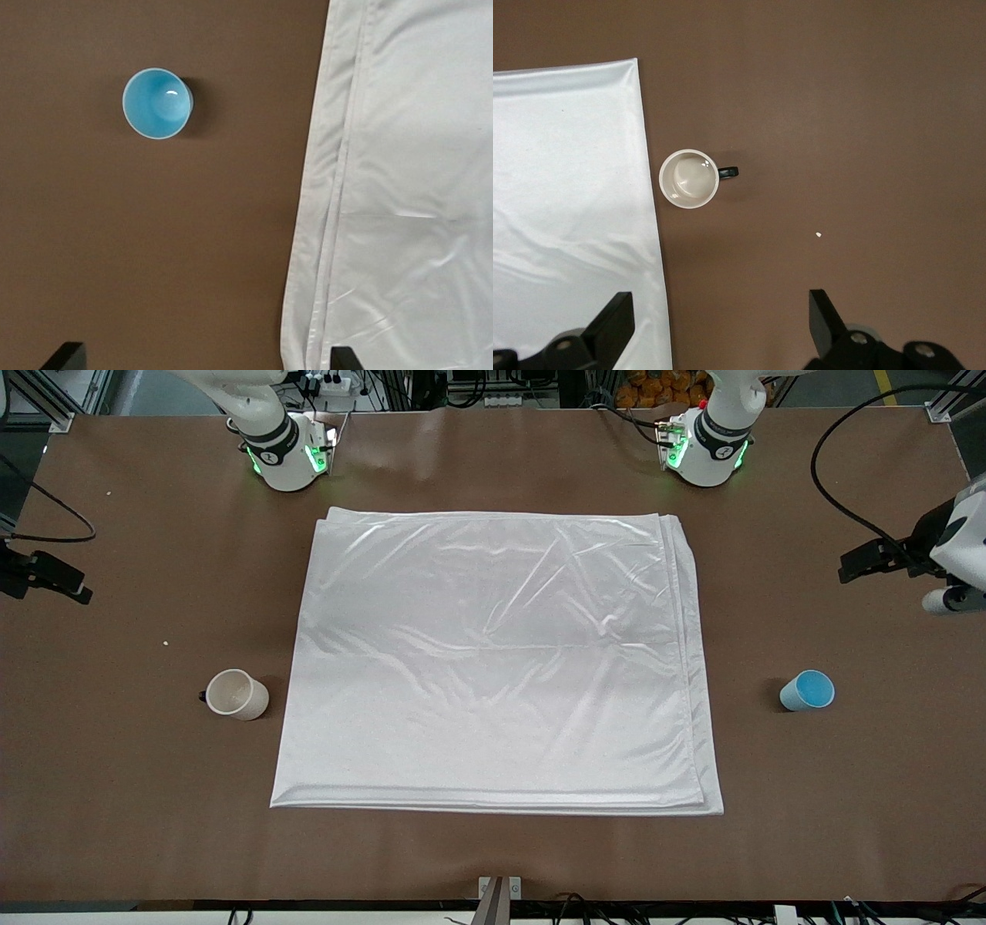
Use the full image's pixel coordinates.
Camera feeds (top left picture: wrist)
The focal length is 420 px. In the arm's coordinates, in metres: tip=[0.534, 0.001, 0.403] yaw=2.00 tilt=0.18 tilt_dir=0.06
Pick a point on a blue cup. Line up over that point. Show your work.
Blue cup: at (158, 105)
Where the gripper would land: (248, 177)
Gap right in the picture ≈ -0.113 m
Gap up in the picture ≈ 0.096 m
Picture right, in the arm's axes = (cos(yaw), sin(yaw)) = (cos(2.00), sin(2.00)) = (-0.416, 0.909)
Picture up, in the arm's axes = (-sin(yaw), cos(yaw)) = (-0.909, -0.416)
Move = gap right × picture right + gap up × picture up = -0.113 × (-0.416, 0.909) + 0.096 × (-0.909, -0.416) = (-0.040, -0.143) m
Target = tip + move = (0.534, 0.001) + (-0.040, -0.143) = (0.494, -0.142) m
Distance to move = √((-0.040)² + (-0.143)²) = 0.148 m
Lined up already (within 0.02 m)? 0.148 ≥ 0.02, so no
